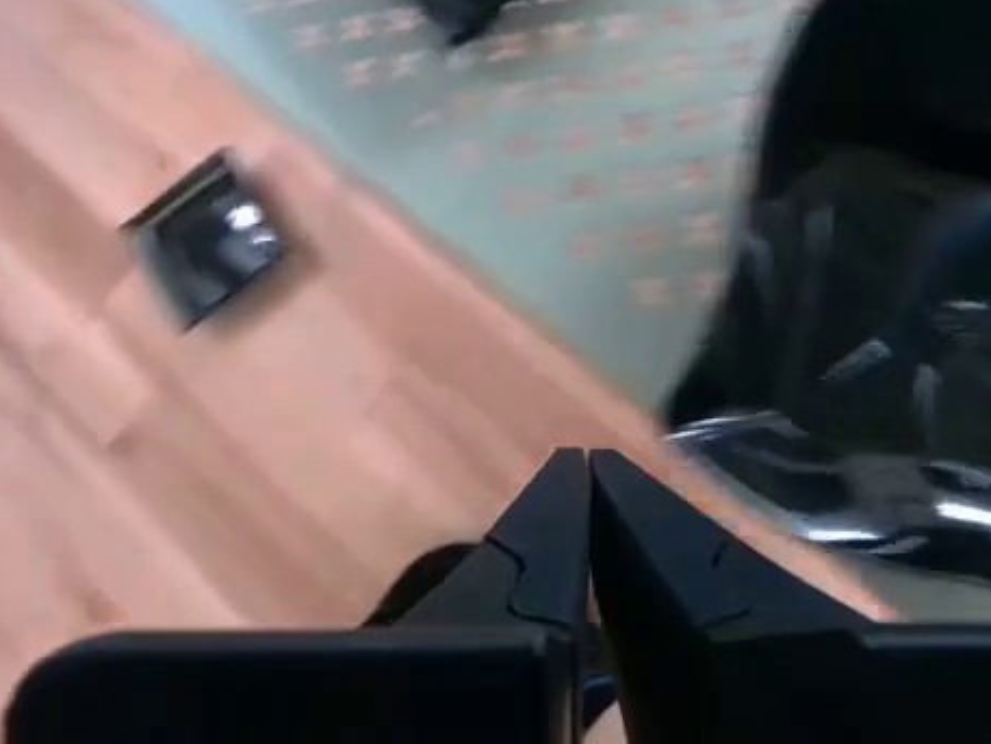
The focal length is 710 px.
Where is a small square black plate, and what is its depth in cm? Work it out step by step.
Pixel: (207, 237)
Opposite edges: (151, 277), (257, 202)
Apparent span = sqrt((257 - 151)^2 + (277 - 202)^2) = 130 px
True span: about 6.3 cm
Depth = focal length * true span / apparent span = 710 * 6.3 / 130 = 34.4 cm
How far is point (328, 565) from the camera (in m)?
0.301
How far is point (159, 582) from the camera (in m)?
0.314
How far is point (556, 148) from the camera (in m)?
0.143
